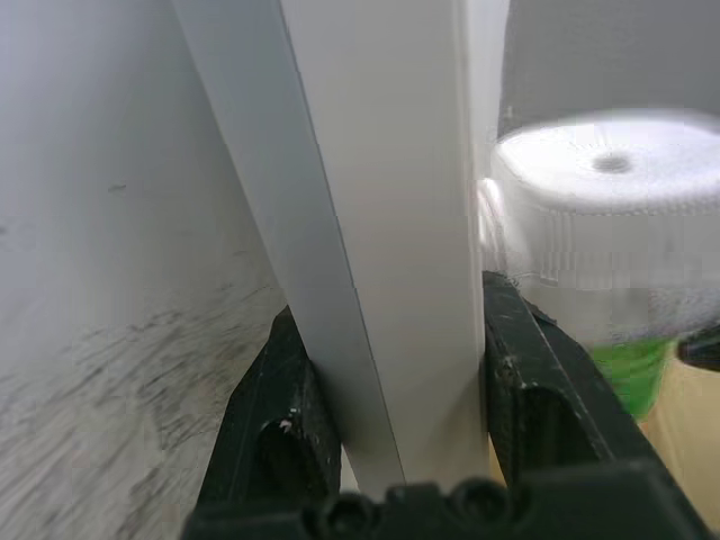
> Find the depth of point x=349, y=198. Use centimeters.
Around 5.6 centimeters.
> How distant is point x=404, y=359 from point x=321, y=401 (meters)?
The distance is about 0.016 meters.
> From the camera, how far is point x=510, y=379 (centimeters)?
It's 6.0 centimeters away.
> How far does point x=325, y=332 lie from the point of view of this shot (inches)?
2.6 inches or so.
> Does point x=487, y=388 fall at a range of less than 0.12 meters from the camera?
Yes
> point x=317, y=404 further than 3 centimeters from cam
Yes
